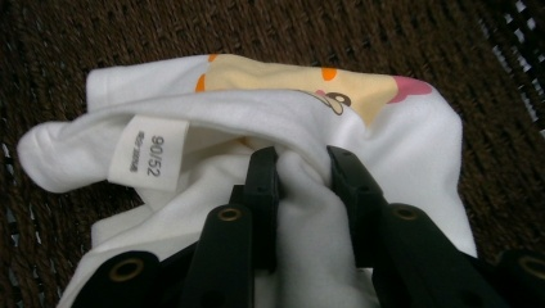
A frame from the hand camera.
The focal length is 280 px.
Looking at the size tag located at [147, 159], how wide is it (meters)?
0.025
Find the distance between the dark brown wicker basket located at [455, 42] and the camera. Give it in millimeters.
159
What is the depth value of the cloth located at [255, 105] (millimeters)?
113
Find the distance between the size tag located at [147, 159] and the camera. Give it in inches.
4.4
